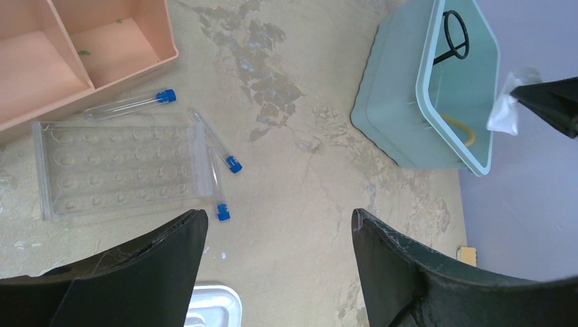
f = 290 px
how far do the fingers have to go forward to get to the cap near (167, 95)
Reply in plain English.
Answer: Approx. 17.5 centimetres.
How far is the peach slotted organizer near (85, 48) from where the fingertips are? Reply in plain English.
Answer: 25.7 centimetres, roughly.
Relative to the gripper, how far over to the left or right is the cap near (167, 95)? Reply in plain English.
Answer: 12.2 centimetres left.
